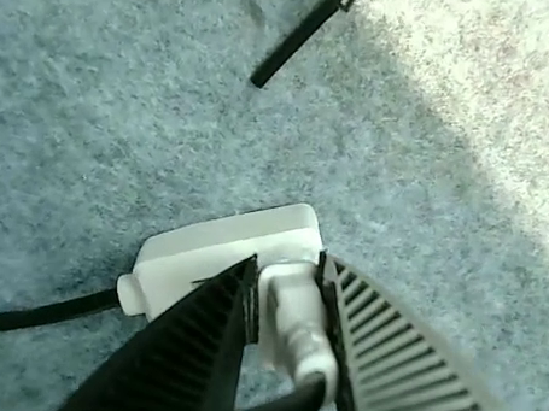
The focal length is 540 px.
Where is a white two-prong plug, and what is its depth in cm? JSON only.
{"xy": [297, 330], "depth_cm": 11.1}
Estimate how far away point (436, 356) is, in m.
0.094
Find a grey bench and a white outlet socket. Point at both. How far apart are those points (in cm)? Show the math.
Grey bench: pixel (59, 89), depth ≈ 13.9 cm
White outlet socket: pixel (215, 251), depth ≈ 14.1 cm
Offset across the image ≈ 5.7 cm
Depth offset = 14.1 - 13.9 = 0.2 cm
Straight-line distance = √(offset across the image² + depth offset²) = √(5.7² + 0.2²) = 5.7 cm
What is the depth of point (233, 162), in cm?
15.3
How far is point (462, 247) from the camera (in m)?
0.177
